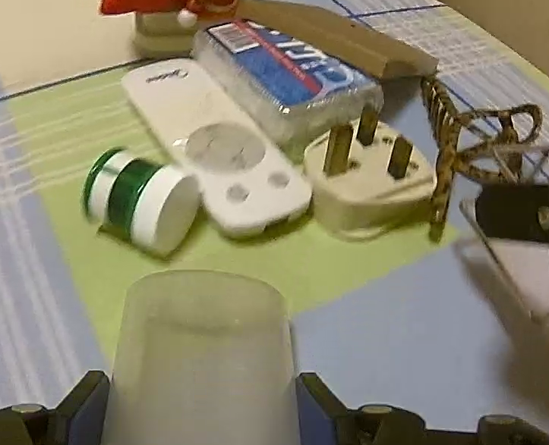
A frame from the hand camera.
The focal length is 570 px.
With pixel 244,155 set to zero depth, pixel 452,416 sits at -2.0 inches.
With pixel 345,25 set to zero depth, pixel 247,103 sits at -2.3 inches.
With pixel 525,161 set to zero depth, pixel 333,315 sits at -3.0 inches.
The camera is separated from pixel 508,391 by 7.2 inches.
